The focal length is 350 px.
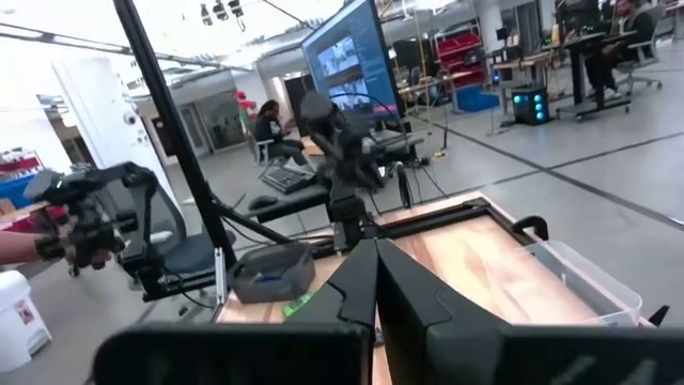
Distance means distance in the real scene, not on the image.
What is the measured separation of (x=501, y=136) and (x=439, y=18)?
236.0cm

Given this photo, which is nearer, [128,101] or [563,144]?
[563,144]

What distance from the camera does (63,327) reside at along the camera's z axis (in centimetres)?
278.4

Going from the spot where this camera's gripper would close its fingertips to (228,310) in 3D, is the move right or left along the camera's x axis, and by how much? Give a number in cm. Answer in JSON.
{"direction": "left", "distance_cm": 29.0}

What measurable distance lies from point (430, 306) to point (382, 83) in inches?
48.51

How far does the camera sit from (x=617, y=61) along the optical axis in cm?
476.3

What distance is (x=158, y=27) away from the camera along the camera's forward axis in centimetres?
507.5

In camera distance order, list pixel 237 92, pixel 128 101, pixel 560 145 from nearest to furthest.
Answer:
1. pixel 560 145
2. pixel 128 101
3. pixel 237 92

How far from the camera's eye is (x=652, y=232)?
7.001 ft

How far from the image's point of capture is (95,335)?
2.551 m

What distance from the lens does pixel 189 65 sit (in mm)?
5324

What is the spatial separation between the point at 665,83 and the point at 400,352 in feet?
23.388

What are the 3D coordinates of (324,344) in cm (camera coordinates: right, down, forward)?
(-0.2, 1.5, 3.4)

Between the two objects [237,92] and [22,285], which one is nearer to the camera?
[22,285]

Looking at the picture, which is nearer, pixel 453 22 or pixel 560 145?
pixel 560 145

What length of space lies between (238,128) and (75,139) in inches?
85.29

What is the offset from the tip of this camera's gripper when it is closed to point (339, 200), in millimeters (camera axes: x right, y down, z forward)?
(-19, -5, 834)

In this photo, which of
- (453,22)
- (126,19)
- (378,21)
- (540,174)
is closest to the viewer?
(126,19)

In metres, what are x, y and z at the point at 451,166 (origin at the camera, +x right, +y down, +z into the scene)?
(1.366, -0.365, 4.335)

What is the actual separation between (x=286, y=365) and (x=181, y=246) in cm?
268.2

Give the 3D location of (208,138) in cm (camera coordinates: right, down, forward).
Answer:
(-213.9, -91.3, 554.5)

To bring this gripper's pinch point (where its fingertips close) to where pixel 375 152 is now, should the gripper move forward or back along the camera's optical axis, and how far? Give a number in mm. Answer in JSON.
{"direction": "forward", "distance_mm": 622}

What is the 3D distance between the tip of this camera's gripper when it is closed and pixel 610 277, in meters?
0.548

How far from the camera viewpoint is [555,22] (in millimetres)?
4864

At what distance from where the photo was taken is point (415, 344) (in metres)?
0.065

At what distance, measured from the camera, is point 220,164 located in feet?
16.929

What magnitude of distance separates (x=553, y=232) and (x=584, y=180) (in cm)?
98.2
